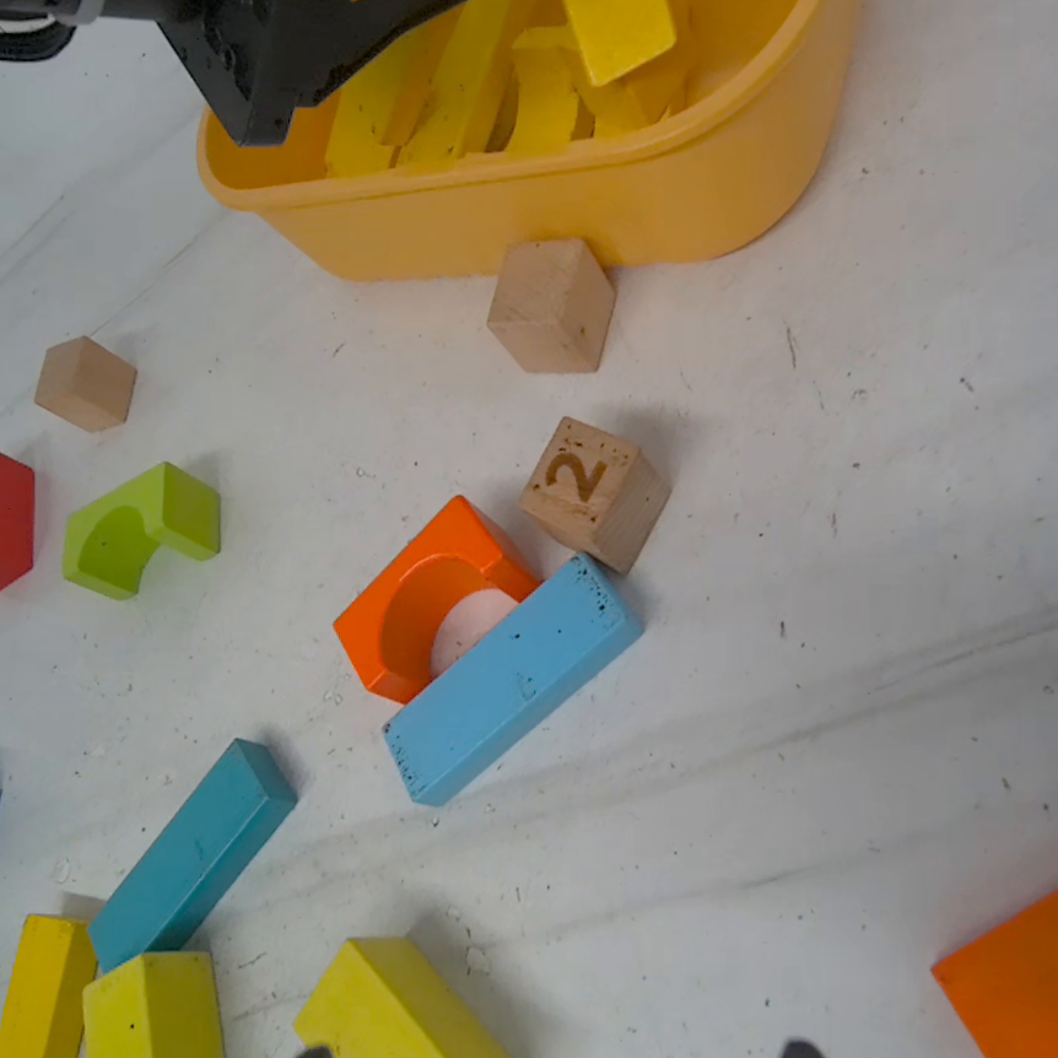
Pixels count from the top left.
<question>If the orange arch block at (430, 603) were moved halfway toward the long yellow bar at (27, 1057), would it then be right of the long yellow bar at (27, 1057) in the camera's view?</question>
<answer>yes</answer>
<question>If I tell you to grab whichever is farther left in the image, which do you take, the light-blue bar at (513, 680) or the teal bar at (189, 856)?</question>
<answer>the teal bar</answer>
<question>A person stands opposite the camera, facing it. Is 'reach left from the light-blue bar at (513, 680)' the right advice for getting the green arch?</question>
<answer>no</answer>
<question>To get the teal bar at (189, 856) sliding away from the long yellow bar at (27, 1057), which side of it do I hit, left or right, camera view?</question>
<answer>left</answer>
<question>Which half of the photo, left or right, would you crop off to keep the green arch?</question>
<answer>right</answer>
